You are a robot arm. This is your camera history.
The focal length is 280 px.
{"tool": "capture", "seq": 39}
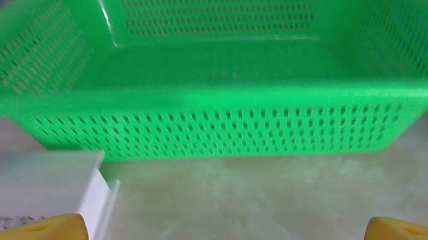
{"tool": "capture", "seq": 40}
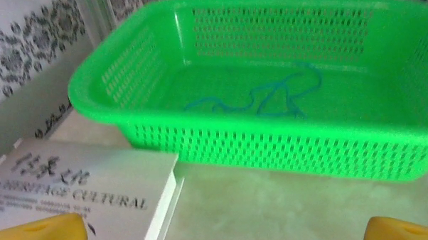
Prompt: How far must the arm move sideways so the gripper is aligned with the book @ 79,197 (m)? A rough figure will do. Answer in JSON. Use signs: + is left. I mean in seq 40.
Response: {"left_m": 0.12}

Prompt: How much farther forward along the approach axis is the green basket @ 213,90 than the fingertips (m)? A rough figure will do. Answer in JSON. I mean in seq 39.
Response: {"value_m": 0.07}

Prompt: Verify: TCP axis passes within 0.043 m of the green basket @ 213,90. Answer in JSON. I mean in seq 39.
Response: {"value": true}

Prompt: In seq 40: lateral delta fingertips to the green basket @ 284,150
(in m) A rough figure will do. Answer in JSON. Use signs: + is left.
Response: {"left_m": -0.05}

